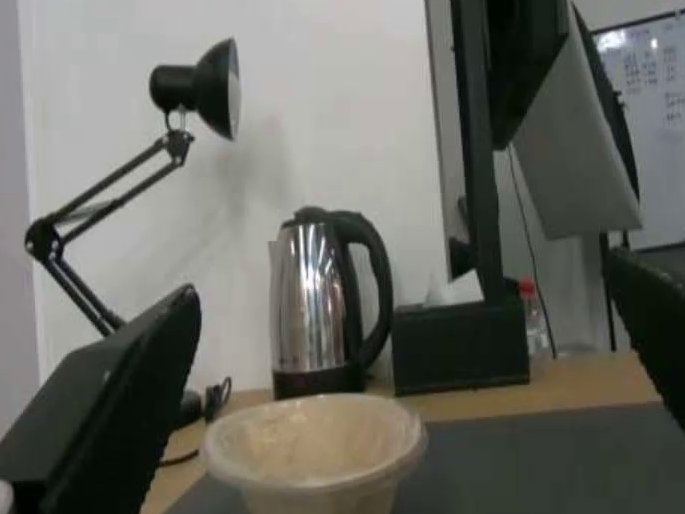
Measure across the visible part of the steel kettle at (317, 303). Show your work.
Physical size ≈ 19.7 cm
Edges: (270, 303), (392, 303)
Apparent size = 392 - 270 = 122 px
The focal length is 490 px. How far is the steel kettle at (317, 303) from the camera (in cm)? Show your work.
Distance from the camera = focal length · physical size / apparent size = 490 · 19.7 / 122 = 79.1 cm
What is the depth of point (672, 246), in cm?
245.3
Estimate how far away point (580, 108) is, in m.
1.676
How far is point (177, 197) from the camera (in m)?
0.974
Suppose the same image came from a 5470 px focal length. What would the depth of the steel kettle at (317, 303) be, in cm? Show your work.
Distance from the camera = focal length · physical size / apparent size = 5470 · 19.7 / 122 = 883.3 cm
